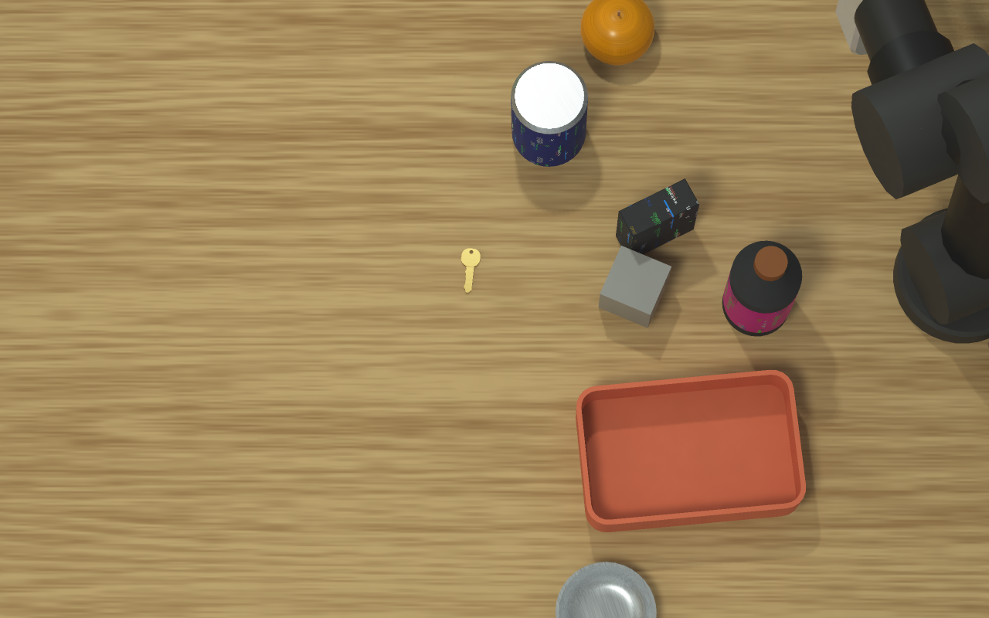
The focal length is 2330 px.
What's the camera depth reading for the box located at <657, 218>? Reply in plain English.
Somewhere near 2.22 meters.
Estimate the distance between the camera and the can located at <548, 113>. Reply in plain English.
About 2.22 meters.
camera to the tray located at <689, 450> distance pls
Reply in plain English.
I'd say 2.25 meters.
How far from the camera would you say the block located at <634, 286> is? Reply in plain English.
Looks like 2.24 meters.
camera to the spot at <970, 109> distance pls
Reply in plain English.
1.88 meters, roughly.
